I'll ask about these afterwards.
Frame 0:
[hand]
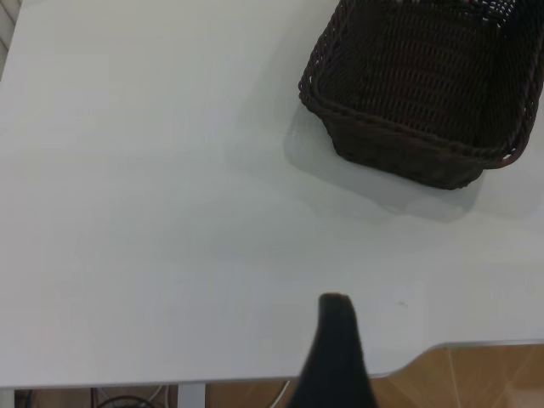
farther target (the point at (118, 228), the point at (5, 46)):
the point at (5, 46)
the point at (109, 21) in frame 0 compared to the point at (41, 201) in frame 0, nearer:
the point at (41, 201) in frame 0
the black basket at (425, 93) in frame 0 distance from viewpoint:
57.9 centimeters
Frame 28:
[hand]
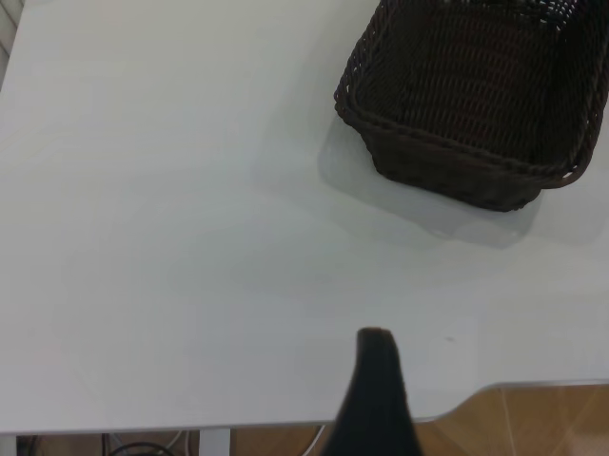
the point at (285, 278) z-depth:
50.8 centimeters
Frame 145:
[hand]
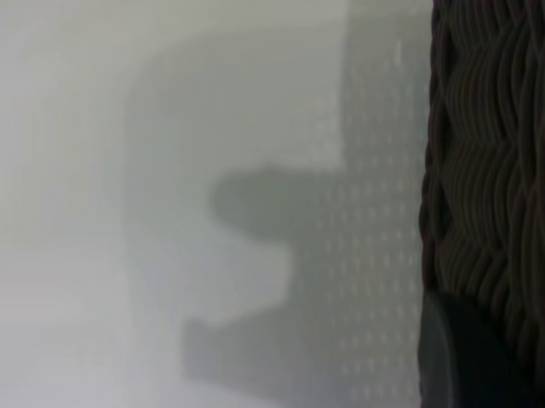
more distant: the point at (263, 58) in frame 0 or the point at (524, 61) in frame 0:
the point at (263, 58) in frame 0
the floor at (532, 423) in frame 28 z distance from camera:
129.7 centimeters
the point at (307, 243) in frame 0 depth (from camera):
51.0 centimeters
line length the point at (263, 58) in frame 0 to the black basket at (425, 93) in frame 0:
19.0 centimeters
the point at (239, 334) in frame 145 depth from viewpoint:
24.3 centimeters
